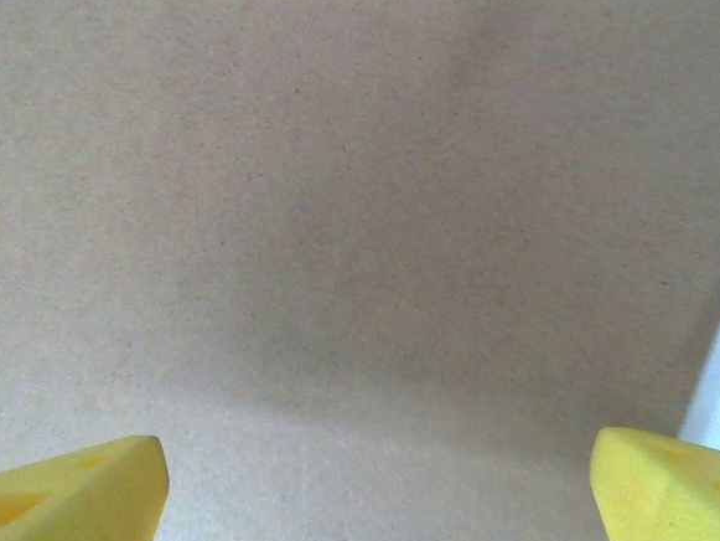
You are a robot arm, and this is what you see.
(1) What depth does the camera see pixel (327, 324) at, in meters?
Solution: About 0.122 meters from the camera.
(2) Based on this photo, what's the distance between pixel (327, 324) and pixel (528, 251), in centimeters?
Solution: I'd say 5.1 centimeters.
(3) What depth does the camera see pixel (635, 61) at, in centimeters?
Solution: About 9.8 centimeters from the camera.
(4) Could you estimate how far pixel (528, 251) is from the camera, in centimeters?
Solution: 10.8 centimeters from the camera.
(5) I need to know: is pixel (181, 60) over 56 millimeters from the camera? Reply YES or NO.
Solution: YES
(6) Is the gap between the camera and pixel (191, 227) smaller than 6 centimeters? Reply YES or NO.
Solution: NO
